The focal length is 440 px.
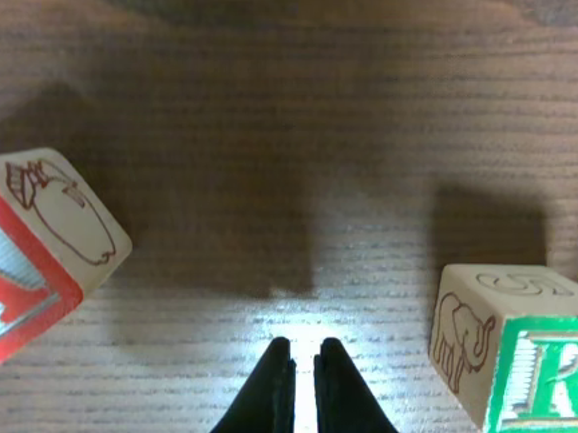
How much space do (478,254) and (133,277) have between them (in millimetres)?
88

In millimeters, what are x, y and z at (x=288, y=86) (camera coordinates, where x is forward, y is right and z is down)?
(100, 0, -30)

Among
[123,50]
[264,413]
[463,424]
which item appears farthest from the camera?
[463,424]

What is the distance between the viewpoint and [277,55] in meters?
0.10

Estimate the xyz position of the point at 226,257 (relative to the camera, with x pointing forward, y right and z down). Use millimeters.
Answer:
(108, -15, 10)

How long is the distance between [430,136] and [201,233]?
61mm

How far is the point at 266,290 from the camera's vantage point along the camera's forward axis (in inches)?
4.37

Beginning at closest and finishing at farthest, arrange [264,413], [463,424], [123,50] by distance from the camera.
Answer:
[264,413], [123,50], [463,424]

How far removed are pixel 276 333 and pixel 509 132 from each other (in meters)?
0.08

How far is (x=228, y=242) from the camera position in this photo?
107 millimetres

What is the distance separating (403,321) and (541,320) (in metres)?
0.04

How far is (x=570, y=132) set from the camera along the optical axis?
107 mm

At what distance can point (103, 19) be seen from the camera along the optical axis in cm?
9.4

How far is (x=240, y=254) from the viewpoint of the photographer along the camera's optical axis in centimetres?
10.8

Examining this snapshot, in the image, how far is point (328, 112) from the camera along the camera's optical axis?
4.02 inches

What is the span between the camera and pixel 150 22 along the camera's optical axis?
0.10 meters

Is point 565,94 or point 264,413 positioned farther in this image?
point 565,94

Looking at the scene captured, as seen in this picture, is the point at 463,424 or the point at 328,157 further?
the point at 463,424

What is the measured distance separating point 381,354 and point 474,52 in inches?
3.17

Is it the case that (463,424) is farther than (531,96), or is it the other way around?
(463,424)

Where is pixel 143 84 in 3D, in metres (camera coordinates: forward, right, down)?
(0.098, -0.033, -0.030)

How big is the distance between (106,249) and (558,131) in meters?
0.11

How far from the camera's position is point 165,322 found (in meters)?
0.11
